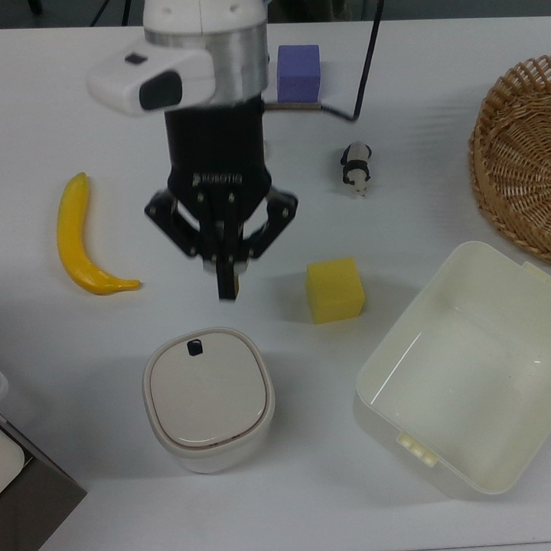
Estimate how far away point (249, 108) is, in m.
0.503
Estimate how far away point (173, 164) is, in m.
0.522
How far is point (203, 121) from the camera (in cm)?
48.7
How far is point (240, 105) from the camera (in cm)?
52.1
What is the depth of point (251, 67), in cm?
47.6
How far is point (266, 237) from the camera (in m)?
0.557
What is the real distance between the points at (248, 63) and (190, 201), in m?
0.127
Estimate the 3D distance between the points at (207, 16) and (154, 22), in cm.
3.9
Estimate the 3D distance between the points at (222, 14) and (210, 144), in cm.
9.1
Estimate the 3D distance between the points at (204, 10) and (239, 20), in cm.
2.4
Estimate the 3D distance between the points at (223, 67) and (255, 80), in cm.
3.0
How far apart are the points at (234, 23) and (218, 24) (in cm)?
1.2
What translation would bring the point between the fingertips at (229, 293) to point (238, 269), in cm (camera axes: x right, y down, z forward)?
0.9, -2.1, -2.3
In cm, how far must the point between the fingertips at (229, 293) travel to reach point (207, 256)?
4.7
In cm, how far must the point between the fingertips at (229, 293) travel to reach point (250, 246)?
6.2
